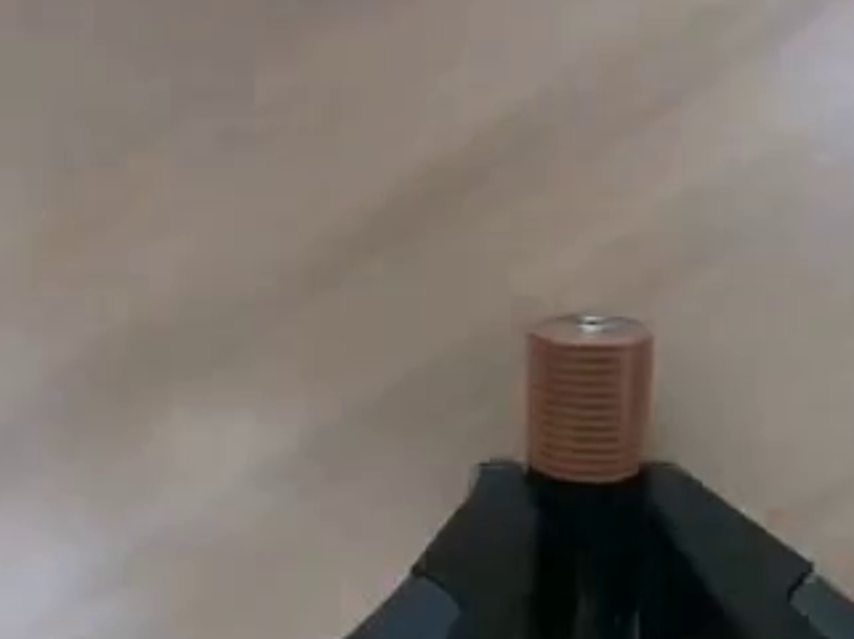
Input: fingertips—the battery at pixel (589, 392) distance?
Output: The straight-line distance between the gripper tips and the battery at pixel (589, 392) is 0.8 inches.
